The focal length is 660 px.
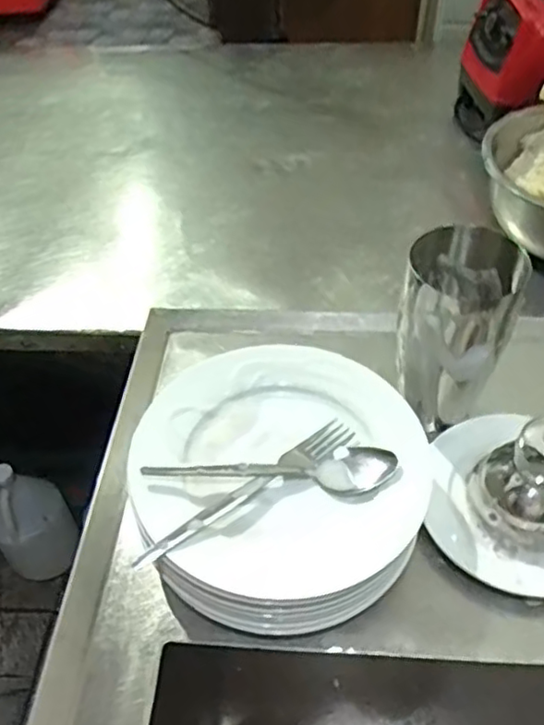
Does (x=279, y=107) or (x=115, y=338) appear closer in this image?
(x=115, y=338)

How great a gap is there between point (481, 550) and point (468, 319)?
163mm

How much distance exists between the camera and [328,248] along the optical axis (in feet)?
2.824

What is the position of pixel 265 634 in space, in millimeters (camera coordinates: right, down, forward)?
(-4, 175, 413)

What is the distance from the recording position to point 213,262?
2.778 ft

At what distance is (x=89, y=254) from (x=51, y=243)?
58 millimetres

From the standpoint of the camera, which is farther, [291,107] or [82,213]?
[291,107]

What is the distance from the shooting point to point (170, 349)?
0.635 m

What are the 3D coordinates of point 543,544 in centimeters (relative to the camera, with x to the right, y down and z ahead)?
(19.0, 12.8, 45.2)

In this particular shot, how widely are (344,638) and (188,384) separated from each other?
0.214 metres

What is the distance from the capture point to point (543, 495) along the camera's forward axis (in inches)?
17.73

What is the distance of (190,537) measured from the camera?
0.409 meters

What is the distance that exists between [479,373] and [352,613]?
0.645ft

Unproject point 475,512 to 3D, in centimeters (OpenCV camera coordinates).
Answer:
(14.7, 10.9, 46.9)

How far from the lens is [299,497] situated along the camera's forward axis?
445mm

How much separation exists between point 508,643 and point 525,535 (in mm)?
74

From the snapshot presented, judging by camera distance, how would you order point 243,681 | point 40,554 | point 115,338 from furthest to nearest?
point 40,554 > point 115,338 > point 243,681

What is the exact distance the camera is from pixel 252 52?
1343 mm

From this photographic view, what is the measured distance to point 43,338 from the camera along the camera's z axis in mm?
770

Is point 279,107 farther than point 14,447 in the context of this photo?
No

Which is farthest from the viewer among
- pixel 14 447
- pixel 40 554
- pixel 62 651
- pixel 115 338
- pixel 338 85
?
pixel 14 447

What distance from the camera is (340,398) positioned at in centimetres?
49.9

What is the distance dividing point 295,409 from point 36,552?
1049 millimetres
